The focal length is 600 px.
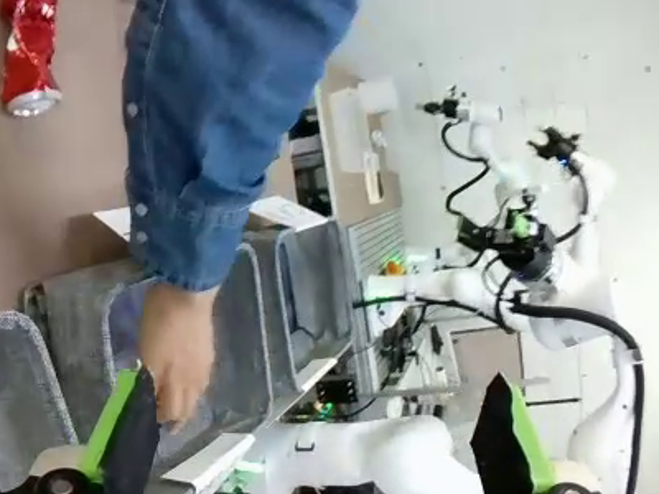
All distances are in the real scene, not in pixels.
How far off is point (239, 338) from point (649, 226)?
10.573 feet

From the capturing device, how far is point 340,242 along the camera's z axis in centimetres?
102.1

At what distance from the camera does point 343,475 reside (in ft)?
3.14

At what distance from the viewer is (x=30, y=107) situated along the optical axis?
1.573ft

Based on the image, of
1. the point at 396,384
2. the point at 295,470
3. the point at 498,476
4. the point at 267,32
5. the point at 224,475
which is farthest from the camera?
the point at 396,384

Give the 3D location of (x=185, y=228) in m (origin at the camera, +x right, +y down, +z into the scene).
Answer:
(-0.096, -0.013, 0.392)

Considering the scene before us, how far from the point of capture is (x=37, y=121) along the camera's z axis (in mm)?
510

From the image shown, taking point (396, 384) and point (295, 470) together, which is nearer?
point (295, 470)

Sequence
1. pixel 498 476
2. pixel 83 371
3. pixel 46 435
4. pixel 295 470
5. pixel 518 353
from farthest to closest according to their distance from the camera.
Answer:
1. pixel 518 353
2. pixel 295 470
3. pixel 83 371
4. pixel 46 435
5. pixel 498 476

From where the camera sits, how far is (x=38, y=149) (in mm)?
509

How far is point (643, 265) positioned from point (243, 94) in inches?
137.80

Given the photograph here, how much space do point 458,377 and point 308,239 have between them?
2.12 metres

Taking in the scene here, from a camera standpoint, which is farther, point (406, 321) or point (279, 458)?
point (406, 321)

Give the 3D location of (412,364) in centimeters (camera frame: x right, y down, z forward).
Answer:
(36.7, 51.1, 255.5)

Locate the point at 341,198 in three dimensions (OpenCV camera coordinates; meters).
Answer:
(0.043, -0.164, 2.016)

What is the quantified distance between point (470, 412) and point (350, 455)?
1.96 meters

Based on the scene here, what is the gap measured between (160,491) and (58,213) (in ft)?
0.94

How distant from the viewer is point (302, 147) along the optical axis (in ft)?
6.85

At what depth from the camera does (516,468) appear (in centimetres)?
12.2

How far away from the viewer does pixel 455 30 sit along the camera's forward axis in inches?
135.13

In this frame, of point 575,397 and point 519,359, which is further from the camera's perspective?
point 575,397

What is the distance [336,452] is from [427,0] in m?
3.16

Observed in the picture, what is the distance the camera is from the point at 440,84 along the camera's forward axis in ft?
11.57
